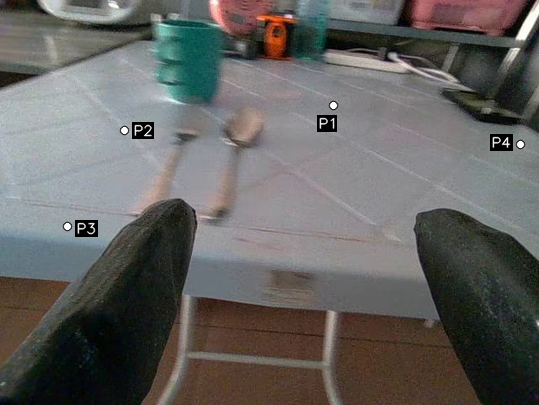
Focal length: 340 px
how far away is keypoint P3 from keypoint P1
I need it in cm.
39.6
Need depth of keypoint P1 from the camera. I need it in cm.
50.3
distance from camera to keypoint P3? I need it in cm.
21.7
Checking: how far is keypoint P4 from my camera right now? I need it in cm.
44.4
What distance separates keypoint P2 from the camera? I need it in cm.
35.3
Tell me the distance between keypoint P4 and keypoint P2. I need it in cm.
49.1
